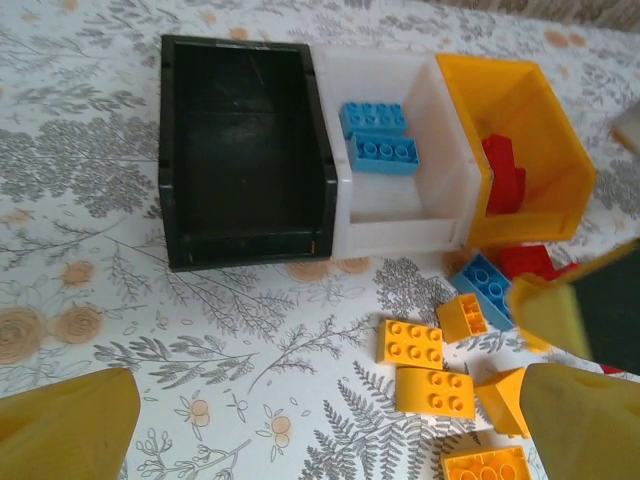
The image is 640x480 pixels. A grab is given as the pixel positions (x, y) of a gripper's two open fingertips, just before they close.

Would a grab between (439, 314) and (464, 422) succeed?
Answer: No

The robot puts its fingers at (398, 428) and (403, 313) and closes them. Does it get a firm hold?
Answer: Yes

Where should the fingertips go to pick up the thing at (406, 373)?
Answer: [[403, 315], [442, 430]]

